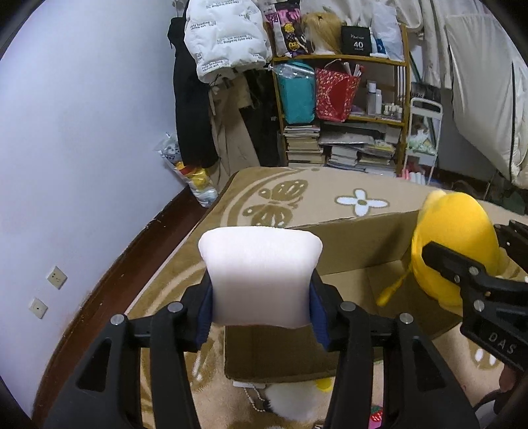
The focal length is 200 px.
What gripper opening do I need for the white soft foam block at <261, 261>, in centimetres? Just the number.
5.1
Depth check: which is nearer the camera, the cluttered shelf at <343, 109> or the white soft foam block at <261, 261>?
white soft foam block
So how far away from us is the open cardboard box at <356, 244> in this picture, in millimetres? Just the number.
227
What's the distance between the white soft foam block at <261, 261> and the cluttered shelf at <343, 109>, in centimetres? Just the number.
95.3
